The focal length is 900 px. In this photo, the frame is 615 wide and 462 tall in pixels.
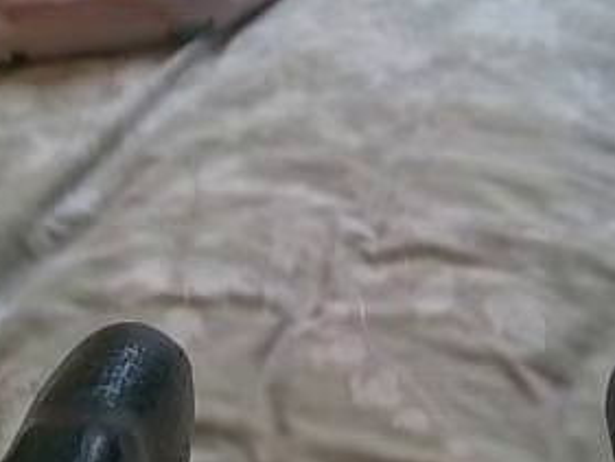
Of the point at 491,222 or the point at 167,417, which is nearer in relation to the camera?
the point at 167,417

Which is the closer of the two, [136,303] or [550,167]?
[136,303]

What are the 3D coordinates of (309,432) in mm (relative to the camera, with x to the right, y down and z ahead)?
(0, 90, 388)

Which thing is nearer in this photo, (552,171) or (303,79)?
(552,171)

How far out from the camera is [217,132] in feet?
1.876

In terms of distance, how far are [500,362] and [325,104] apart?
0.800 feet

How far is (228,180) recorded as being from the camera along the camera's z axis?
0.533 m

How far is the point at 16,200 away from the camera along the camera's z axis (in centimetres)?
52.6

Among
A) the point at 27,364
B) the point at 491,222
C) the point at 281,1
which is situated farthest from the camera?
the point at 281,1

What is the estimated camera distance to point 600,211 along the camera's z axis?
492 millimetres

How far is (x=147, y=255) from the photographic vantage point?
1.588 ft

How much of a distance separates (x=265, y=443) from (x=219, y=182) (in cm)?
19.3

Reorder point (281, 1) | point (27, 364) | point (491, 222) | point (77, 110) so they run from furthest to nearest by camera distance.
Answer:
point (281, 1)
point (77, 110)
point (491, 222)
point (27, 364)

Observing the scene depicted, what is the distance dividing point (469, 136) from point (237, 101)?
0.155m

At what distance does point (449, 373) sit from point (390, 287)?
0.211ft

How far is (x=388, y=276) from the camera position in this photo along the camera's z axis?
1.515ft

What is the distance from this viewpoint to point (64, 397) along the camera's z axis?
8.4cm

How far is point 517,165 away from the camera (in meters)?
0.529

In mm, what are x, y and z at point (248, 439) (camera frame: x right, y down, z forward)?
(-27, 93, 388)

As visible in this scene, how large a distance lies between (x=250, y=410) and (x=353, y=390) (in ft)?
0.158

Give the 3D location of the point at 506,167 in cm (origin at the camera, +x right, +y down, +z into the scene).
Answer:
(11.7, -3.7, 52.8)

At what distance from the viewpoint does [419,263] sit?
46.8 cm

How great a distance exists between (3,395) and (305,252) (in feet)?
0.555
